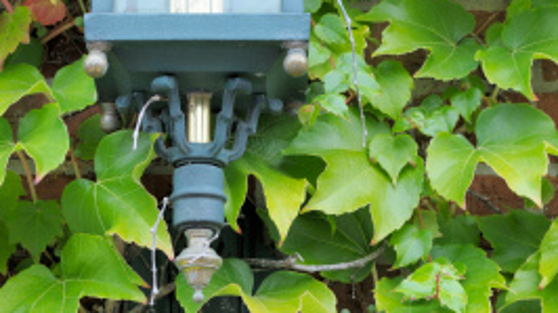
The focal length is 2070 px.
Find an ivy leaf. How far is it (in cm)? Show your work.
Location: (267, 299)
Endpoints: (177, 284), (336, 307)
Apparent span = sqrt((336 - 177)^2 + (307 - 284)^2) = 161 px
Actual span ≈ 14.8 cm
Depth = focal length * actual span / apparent span = 2070 * 14.8 / 161 = 190.3 cm
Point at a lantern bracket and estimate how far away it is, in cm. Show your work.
Location: (177, 124)
Endpoints: (120, 112), (277, 112)
Apparent span = 277 - 120 = 157 px
Actual span ≈ 13.4 cm
Depth = focal length * actual span / apparent span = 2070 * 13.4 / 157 = 176.7 cm
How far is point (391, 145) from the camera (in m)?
1.955
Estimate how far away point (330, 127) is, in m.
1.960
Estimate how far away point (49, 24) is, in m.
2.106
